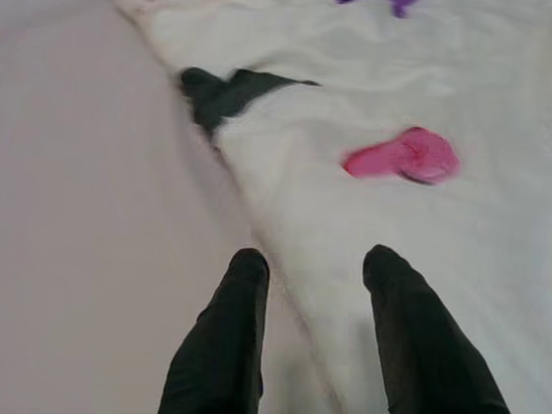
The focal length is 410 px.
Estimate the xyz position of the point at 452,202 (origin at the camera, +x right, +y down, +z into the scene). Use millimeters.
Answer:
(108, -2, 249)

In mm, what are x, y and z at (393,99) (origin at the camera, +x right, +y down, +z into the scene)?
(97, -89, 338)

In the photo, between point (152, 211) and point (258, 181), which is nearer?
point (258, 181)

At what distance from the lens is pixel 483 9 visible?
0.41 m

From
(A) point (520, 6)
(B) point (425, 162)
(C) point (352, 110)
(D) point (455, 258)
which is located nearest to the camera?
(D) point (455, 258)

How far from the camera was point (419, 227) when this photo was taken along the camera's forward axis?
24.0cm

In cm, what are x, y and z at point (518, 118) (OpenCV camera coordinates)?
(17.6, -6.4, 29.3)

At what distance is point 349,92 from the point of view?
0.36 m

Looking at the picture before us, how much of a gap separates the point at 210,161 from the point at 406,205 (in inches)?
8.49

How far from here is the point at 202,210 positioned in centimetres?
36.9

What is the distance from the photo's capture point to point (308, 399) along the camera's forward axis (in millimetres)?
251

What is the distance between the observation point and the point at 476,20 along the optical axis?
0.40 metres

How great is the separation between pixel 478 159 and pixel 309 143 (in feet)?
0.39

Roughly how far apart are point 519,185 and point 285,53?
0.25 m

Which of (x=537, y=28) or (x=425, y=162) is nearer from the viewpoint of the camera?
(x=425, y=162)

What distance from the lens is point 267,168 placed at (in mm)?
306

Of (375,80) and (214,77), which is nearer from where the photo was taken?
(375,80)

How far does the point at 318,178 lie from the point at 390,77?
0.442 ft

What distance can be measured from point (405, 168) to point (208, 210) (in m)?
0.18

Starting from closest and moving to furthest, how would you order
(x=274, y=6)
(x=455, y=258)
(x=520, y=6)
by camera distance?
1. (x=455, y=258)
2. (x=520, y=6)
3. (x=274, y=6)

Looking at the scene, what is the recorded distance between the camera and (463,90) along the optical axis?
1.065 feet

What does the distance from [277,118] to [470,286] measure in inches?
7.81

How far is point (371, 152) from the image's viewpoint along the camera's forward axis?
0.944ft
